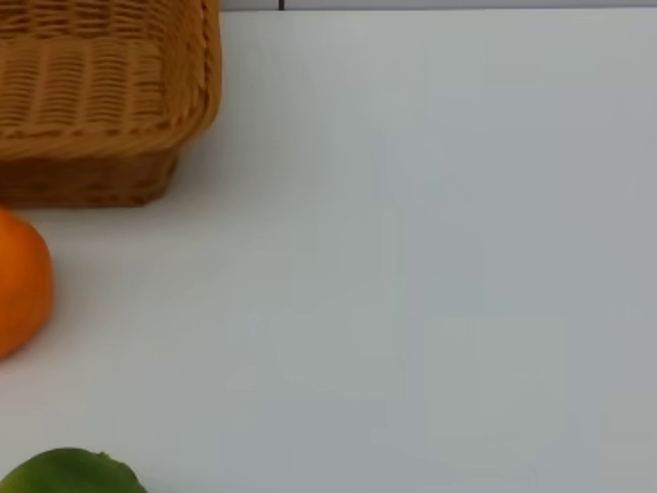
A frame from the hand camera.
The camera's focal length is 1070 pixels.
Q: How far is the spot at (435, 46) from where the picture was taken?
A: approximately 25.3 inches
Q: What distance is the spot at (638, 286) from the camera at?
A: approximately 20.3 inches
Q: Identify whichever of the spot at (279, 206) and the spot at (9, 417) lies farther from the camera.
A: the spot at (279, 206)
